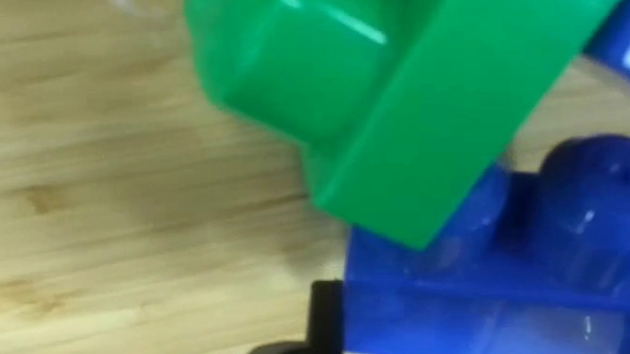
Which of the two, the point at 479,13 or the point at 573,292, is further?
the point at 573,292

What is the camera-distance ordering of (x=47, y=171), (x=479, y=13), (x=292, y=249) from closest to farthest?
(x=479, y=13)
(x=47, y=171)
(x=292, y=249)

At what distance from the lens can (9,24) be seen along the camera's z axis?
135mm

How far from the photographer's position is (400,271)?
13.4 centimetres

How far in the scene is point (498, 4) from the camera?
95 millimetres

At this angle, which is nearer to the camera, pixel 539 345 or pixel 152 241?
pixel 539 345

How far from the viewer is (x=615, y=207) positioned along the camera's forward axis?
12.1cm

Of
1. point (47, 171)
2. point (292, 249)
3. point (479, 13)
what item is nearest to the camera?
point (479, 13)

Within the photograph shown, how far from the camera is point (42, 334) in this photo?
17.9 cm

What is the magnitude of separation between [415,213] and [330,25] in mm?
35

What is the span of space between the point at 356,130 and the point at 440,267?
4.2cm

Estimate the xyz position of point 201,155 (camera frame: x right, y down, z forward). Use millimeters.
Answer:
(-25, -5, 159)

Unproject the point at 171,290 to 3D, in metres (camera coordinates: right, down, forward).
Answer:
(-0.037, 0.029, 0.179)

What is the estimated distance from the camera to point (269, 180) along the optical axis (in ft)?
0.54

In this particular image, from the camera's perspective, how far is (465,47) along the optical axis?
9.8 centimetres

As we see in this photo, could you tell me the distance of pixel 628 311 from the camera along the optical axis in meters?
0.13

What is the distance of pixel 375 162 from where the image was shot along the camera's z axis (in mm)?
107

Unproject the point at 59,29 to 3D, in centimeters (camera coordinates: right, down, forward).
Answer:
(-4.8, -2.8, 13.8)

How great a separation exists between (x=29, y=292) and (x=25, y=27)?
67mm

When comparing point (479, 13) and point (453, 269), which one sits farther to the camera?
point (453, 269)

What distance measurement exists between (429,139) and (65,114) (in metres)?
0.08

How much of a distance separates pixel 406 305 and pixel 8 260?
9.4 cm

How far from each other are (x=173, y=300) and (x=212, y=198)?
0.111 feet
